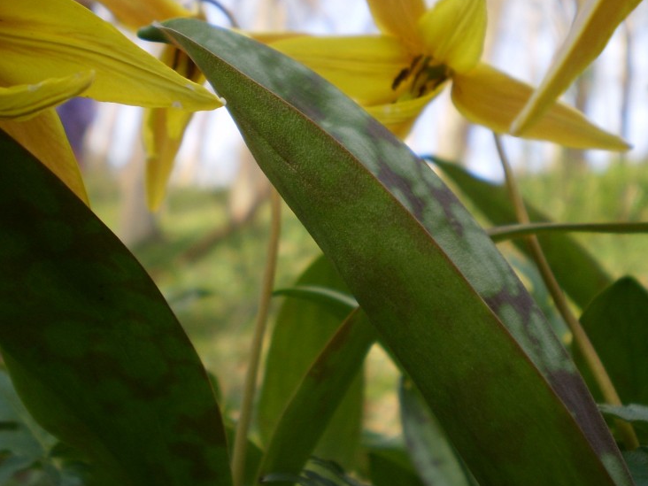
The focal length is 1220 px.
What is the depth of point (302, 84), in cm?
13.9
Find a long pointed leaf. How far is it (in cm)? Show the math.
Position in the image: (552, 244)
Opposite edges: (431, 157), (602, 289)
Size in pixels = sqrt((602 - 431)^2 + (289 - 157)^2) = 216 px
Actual size ≈ 3.4 cm
Depth = focal length * actual size / size in pixels = 1220 * 3.4 / 216 = 19.2 cm
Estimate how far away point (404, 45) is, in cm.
17.9
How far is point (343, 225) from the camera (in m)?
0.12
